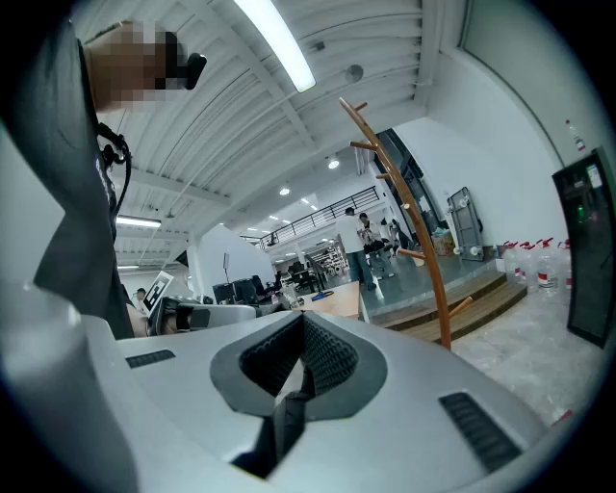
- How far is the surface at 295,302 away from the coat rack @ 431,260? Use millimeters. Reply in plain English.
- Straight-line distance, the surface at 295,302 to the coat rack @ 431,260: 1442 mm.
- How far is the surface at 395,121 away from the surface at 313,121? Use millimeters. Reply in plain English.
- Straight-line distance, the surface at 395,121 to the surface at 313,121: 1249 mm.
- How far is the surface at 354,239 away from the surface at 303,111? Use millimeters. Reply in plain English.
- Straight-line distance, the surface at 354,239 to the surface at 303,111: 2341 mm.
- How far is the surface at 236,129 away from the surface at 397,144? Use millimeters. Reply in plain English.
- Straight-line distance, the surface at 236,129 to the surface at 397,144: 4357 mm.
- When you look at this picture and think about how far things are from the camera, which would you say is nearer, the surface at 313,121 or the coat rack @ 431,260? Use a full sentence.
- Comparing the surface at 313,121 and the coat rack @ 431,260, the smaller distance from the camera belongs to the coat rack @ 431,260.
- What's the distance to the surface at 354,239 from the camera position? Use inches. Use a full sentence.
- Looking through the camera, the surface at 354,239 is about 112.9 in away.
